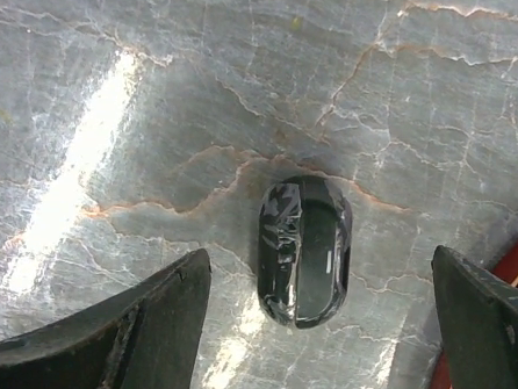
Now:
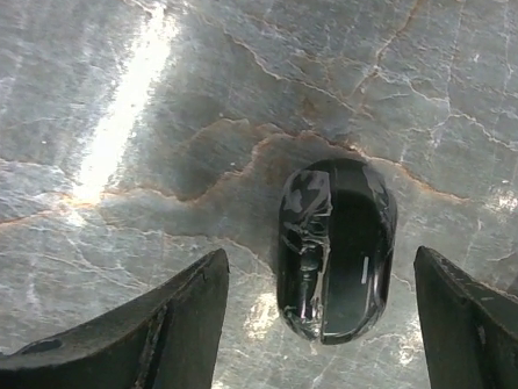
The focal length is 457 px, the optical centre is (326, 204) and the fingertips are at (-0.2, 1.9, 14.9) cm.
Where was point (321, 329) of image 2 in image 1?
[295, 312]
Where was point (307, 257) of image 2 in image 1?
[282, 251]
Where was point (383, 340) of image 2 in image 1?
[346, 331]
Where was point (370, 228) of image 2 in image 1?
[332, 228]
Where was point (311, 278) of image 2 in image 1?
[287, 268]
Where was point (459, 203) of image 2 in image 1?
[401, 212]
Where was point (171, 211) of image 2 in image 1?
[169, 221]
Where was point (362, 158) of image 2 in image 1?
[324, 176]
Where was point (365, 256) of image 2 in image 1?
[328, 250]
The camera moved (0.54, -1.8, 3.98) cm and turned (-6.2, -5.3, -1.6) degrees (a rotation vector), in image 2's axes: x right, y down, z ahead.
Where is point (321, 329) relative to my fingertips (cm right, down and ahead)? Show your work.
Match in image 1: (295, 312)
Lens distortion: small
With the camera's turn undone = (295, 312) rotated by (6.2, 5.3, 1.6) degrees = (335, 260)
Shift in y = 260 - 329 = -69 px
Pixels from centre = 260 - 204 = 56 px
Depth = (focal length * move down - pixels from centre * move ahead) / shift = (457 * (-1.8) - 56 * 3.98) / (-69) = (-822.6 - 222.88) / (-69) = -1045.48 / (-69) = 15.2 cm
Right of the camera = (x - centre x) * depth / focal length = (321 - 326) * 15.2 / 457 = -0.2 cm
Down from the camera = (y - centre y) * depth / focal length = (329 - 204) * 15.2 / 457 = 4.2 cm
Offset = (right, down, depth) - fingertips = (-0.2, 4.2, 15.2) - (-0.2, 1.9, 14.9) = (0.0, 2.3, 0.3) cm
Between the fingers? maybe
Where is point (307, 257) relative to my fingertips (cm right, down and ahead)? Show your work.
Match in image 1: (282, 251)
Lens distortion: small
With the camera's turn undone = (282, 251) rotated by (6.2, 5.3, 1.6) degrees = (324, 201)
Shift in y = 201 - 257 = -56 px
Pixels from centre = 201 - 204 = -3 px
Depth = (focal length * move down - pixels from centre * move ahead) / shift = (457 * (-1.8) - (-3) * 3.98) / (-56) = (-822.6 - (-11.94)) / (-56) = -810.66 / (-56) = 14.5 cm
Right of the camera = (x - centre x) * depth / focal length = (307 - 326) * 14.5 / 457 = -0.6 cm
Down from the camera = (y - centre y) * depth / focal length = (257 - 204) * 14.5 / 457 = 1.7 cm
Offset = (right, down, depth) - fingertips = (-0.6, 1.7, 14.5) - (-0.2, 1.9, 14.9) = (-0.4, -0.2, -0.4) cm
Between the fingers? yes
